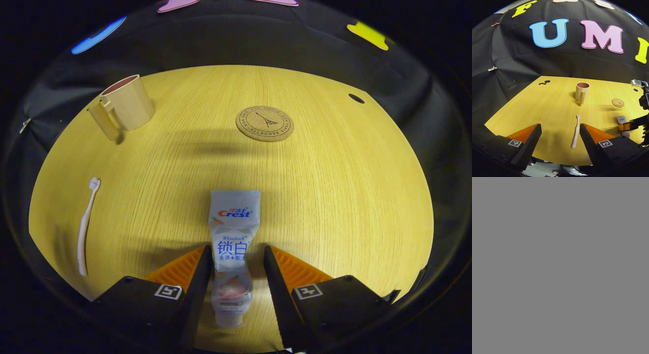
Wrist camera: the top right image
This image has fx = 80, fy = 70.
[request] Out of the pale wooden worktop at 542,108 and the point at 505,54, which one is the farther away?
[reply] the point at 505,54
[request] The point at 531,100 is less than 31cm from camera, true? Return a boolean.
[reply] false
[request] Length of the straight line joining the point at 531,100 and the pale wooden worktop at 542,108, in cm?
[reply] 10.9cm
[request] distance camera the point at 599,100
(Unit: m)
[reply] 0.416m
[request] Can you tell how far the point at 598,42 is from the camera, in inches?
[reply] 18.3in
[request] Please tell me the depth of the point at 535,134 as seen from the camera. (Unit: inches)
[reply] 4.1in
